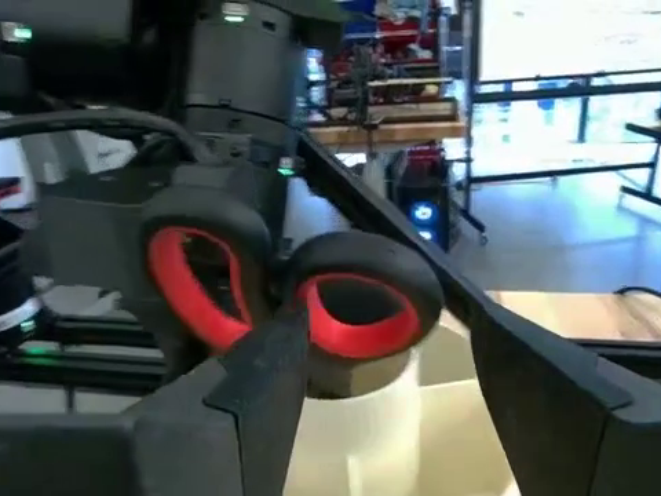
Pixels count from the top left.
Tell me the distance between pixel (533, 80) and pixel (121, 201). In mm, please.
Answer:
2866 mm
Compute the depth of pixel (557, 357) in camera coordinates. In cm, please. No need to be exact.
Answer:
7 cm
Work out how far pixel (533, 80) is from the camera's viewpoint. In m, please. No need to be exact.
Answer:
2.54 m
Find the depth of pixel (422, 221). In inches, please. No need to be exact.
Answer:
80 in
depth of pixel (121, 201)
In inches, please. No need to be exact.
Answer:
6 in
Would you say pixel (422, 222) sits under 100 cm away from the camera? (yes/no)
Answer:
No
